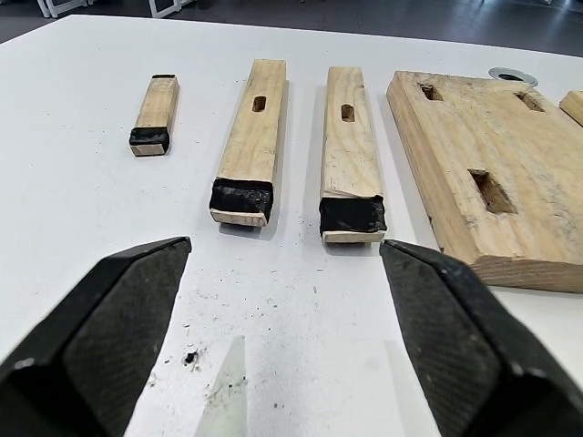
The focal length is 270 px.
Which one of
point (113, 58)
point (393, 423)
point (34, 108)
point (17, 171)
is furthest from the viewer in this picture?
point (113, 58)

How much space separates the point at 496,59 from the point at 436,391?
0.493 metres

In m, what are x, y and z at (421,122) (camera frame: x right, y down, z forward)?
(0.099, -0.086, 0.213)

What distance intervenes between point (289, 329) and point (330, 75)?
10.17 inches

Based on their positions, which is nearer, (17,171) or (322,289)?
(322,289)

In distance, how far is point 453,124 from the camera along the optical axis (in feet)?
0.700

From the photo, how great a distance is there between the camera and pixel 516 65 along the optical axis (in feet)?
1.222

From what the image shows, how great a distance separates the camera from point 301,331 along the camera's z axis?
5.14 inches

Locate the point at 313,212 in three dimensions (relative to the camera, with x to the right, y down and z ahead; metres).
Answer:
(0.013, -0.014, 0.182)

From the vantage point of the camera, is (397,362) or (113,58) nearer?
(397,362)

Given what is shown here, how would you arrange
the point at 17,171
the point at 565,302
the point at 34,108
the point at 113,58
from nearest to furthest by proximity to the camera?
the point at 565,302, the point at 17,171, the point at 34,108, the point at 113,58

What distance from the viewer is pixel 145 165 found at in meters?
0.208

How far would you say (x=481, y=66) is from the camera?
1.186 feet

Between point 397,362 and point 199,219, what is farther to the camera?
point 199,219

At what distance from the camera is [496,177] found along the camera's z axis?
171mm

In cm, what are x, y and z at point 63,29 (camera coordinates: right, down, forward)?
(-35.9, -31.8, 42.0)

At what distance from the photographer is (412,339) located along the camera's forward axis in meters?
0.076

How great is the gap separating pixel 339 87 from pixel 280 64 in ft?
0.272

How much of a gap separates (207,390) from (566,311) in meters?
0.180

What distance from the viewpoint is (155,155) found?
216mm

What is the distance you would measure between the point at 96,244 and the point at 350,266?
147 mm

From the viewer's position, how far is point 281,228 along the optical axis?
0.562 ft

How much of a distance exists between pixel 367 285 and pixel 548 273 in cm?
8.8
